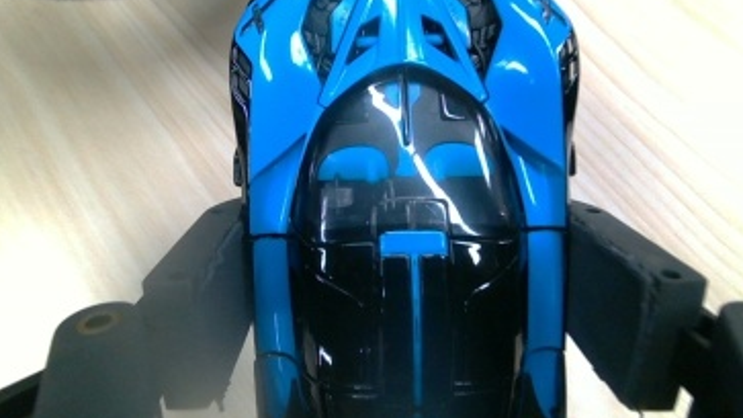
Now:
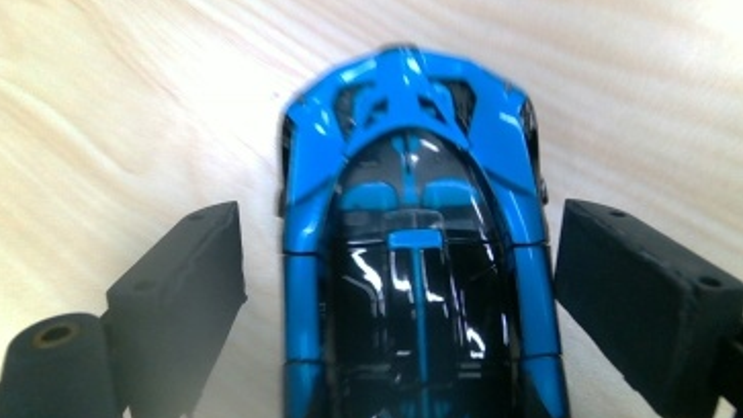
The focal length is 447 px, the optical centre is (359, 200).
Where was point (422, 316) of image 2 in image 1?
moved
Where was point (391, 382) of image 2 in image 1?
moved
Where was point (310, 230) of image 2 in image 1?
moved
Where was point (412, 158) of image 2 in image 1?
moved
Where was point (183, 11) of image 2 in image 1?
hidden
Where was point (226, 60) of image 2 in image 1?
hidden
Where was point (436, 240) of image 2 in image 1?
moved
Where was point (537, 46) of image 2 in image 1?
out of view
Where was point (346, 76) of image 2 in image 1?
moved
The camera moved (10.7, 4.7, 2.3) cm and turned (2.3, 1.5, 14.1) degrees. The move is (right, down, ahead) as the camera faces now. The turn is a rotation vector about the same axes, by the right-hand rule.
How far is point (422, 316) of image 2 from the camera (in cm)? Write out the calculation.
Same point in image 1: it moved, so can't triangulate
Estimated depth ~ 6.8 cm
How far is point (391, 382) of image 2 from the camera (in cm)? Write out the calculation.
Same point in image 1: it moved, so can't triangulate
Estimated depth ~ 6.8 cm
